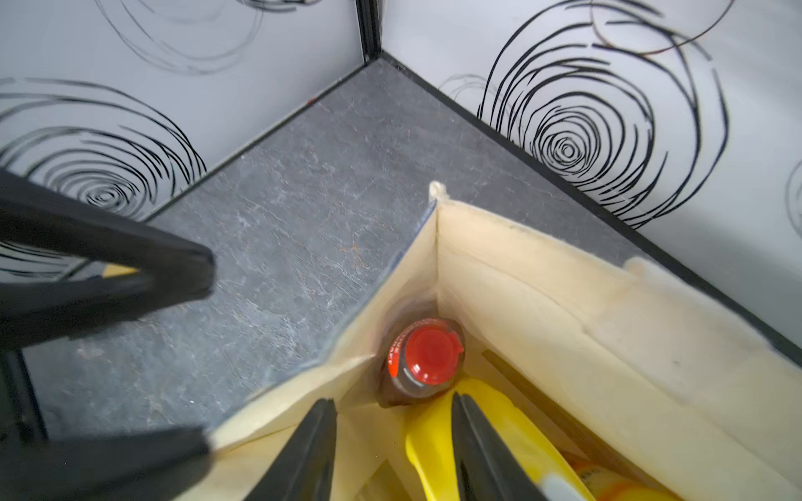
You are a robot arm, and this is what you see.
1. On which side, left or right, of the fingers is the bag at (644,378)?
Right.
2. If the end effector travels 12cm straight along where it's pointed, does it stop short of the red dish soap bottle at (424,359)? Reply YES or NO.
NO.
3. the depth at the bag at (644,378) (centimetres)?
About 10.9cm.
4. Exercise: find the lateral displacement from the fingertips to the red dish soap bottle at (424,359). Use centimetres.
Right 1.7cm.
